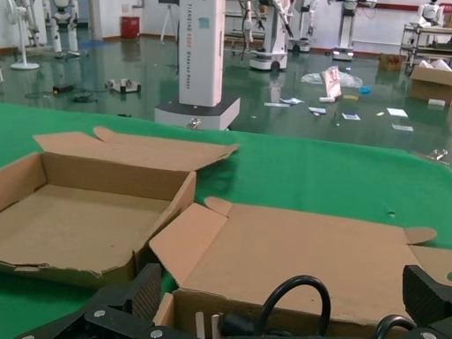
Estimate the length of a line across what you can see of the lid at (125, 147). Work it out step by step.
True span ≈ 30.5 cm
Opposite edges: (35, 136), (220, 159)
Span in pixels = √((220 − 35)² + (159 − 136)²) = 186 px
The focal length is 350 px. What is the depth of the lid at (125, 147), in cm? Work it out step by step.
Depth = focal length × true span ÷ span in pixels = 350 × 30.5 ÷ 186 = 57.4 cm
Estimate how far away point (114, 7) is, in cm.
662.3
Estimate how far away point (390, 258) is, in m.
0.402
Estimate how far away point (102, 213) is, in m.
0.468
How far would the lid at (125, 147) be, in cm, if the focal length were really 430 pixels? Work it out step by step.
Depth = focal length × true span ÷ span in pixels = 430 × 30.5 ÷ 186 = 70.5 cm
